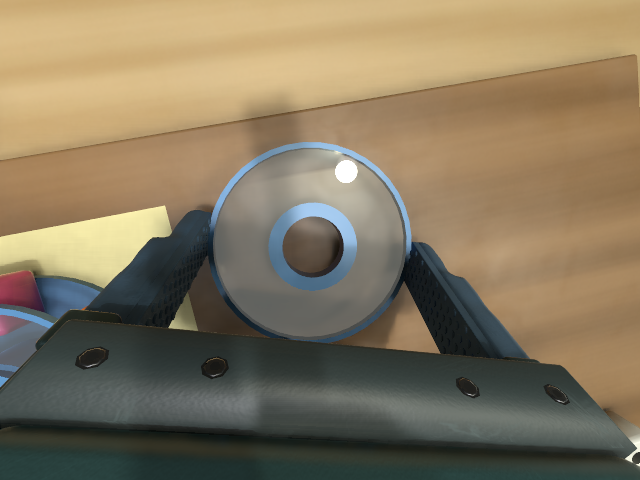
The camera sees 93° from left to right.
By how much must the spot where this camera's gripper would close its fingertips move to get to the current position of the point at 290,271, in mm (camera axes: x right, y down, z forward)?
(-11, 13, -6)

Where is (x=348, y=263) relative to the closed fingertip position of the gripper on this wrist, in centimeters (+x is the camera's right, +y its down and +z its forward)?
(1.8, 0.9, -0.3)

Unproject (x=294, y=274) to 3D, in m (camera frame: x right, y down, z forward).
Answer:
(-0.012, 0.017, 0.147)

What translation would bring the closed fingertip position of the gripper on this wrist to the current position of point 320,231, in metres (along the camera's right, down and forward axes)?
(0.004, -0.007, 0.011)

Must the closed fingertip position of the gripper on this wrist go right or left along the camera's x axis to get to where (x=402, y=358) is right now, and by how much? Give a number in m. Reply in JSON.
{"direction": "right", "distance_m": 0.022}

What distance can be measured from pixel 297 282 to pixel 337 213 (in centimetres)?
3.9

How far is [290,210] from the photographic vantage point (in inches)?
5.65

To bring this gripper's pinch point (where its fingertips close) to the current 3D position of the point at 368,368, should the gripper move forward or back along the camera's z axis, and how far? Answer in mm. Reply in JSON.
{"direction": "back", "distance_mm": 91}

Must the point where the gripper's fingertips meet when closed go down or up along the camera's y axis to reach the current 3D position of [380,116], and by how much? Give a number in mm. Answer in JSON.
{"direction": "up", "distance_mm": 68}

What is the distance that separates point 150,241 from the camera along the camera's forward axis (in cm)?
11.0

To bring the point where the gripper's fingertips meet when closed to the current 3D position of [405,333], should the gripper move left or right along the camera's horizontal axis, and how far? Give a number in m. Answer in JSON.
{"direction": "right", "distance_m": 0.054}

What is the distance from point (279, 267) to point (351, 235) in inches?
1.50

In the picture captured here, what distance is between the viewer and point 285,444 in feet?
0.15

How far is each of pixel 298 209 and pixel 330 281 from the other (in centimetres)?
3.9

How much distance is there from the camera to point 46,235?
0.484 feet

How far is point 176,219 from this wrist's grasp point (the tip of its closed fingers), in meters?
0.07

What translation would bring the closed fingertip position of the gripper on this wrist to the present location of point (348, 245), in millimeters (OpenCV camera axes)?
(18, 0, -4)

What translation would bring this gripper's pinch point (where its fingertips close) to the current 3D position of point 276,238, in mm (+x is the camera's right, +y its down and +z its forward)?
(-17, -3, -8)

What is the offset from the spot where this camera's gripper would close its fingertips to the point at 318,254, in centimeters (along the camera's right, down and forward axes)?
(0.3, 0.6, 1.3)

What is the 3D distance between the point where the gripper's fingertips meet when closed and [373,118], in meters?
0.07
